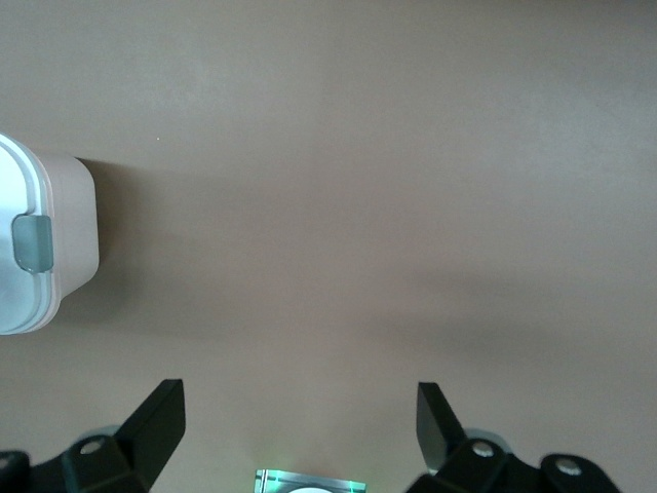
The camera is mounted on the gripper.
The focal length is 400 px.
Query: Say the depth of the spot at <395, 62>. In mm, please. No need to be exact.
Result: about 541 millimeters
Query: Determine the distance from the box at <62, 221> to the spot at <395, 62>. In mm, please. No need to be exact.
Result: about 474 millimeters
Query: Which is at less depth: the spot at <203, 112> or the box at <62, 221>?
Result: the box at <62, 221>
Query: Estimate how far from the lens the spot at <169, 319> is. In mm, please. No need to be exact.
Result: about 630 millimeters
Query: How far from the camera would you say the spot at <417, 350> is in mm? No need to be exact.
Result: about 635 millimeters
Query: What's the spatial distance between the spot at <169, 319> and the spot at <626, 247> in mm? No need to be exact.
Result: about 713 millimeters
Query: In terms of distance to the camera, which is greater: the spot at <18, 467> or the spot at <322, 155>?
Result: the spot at <322, 155>
